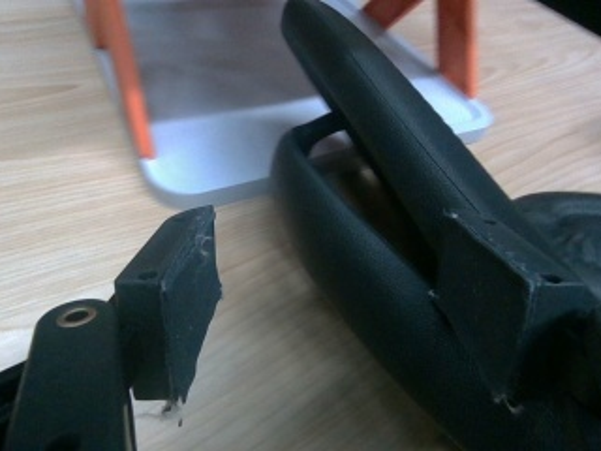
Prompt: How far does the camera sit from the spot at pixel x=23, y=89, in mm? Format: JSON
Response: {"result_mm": 237}

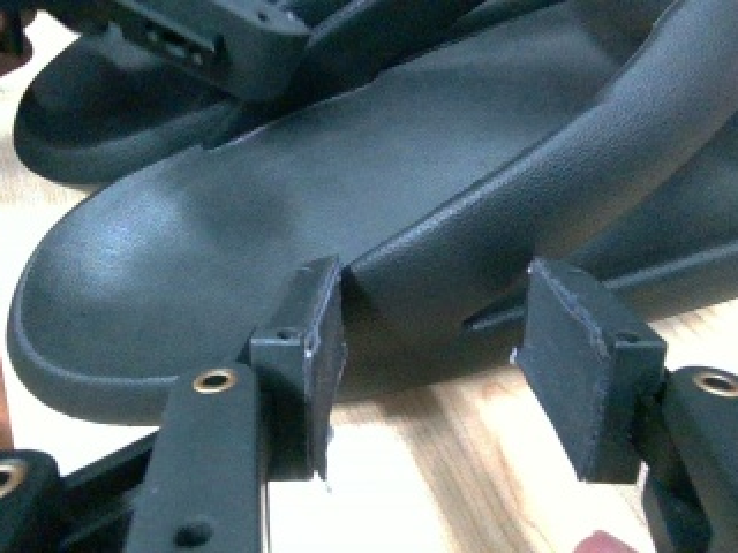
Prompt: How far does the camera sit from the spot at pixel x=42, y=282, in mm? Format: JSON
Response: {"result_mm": 147}

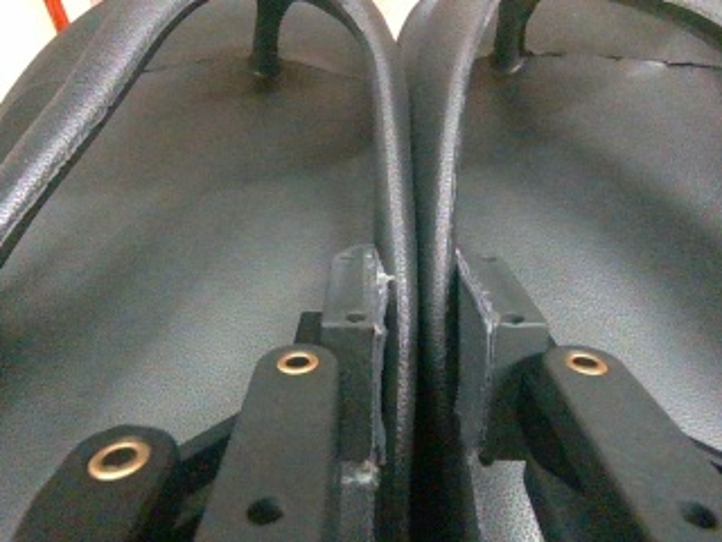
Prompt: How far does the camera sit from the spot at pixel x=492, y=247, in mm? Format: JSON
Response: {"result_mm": 140}

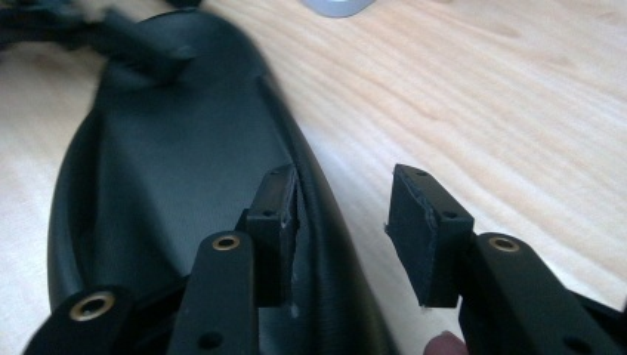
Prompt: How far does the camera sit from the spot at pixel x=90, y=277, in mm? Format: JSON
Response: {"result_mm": 130}

